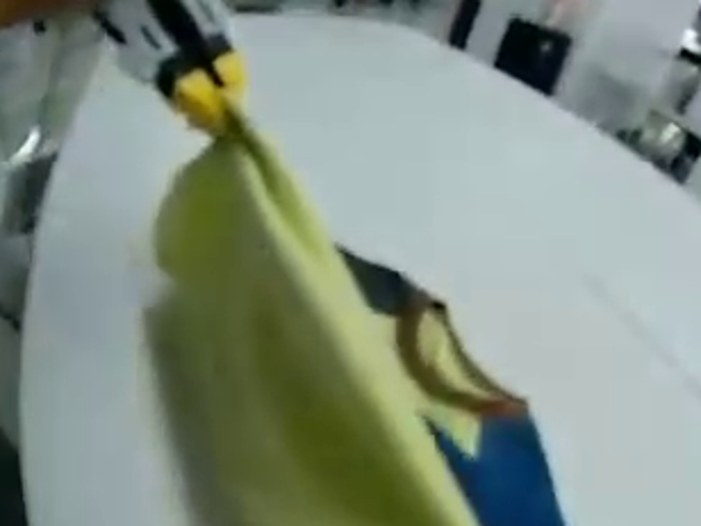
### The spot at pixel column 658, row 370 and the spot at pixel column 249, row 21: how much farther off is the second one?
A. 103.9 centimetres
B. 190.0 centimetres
A.

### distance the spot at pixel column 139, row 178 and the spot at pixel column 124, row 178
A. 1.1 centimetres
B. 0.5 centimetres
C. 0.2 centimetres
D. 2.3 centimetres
D.

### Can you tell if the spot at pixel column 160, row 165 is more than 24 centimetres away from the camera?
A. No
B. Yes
B.

